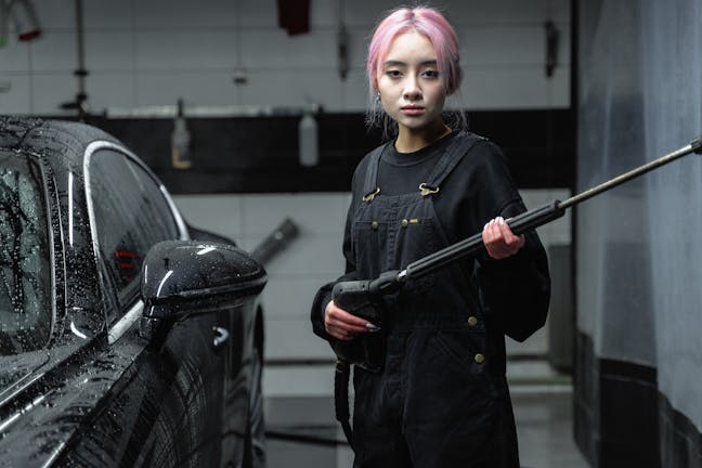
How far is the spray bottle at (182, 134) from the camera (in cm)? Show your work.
Opposite edges: (180, 98), (181, 169)
Real span ~ 40.3 cm
Apparent span = sqrt((181 - 180)**2 + (169 - 98)**2) = 71 px
Focal length ~ 1160 px
Depth = focal length * real span / apparent span = 1160 * 40.3 / 71 = 658.4 cm
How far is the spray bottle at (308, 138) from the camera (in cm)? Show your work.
Opposite edges: (307, 110), (309, 167)
Real span ~ 32.2 cm
Apparent span = sqrt((309 - 307)**2 + (167 - 110)**2) = 57 px
Depth = focal length * real span / apparent span = 1160 * 32.2 / 57 = 655.3 cm
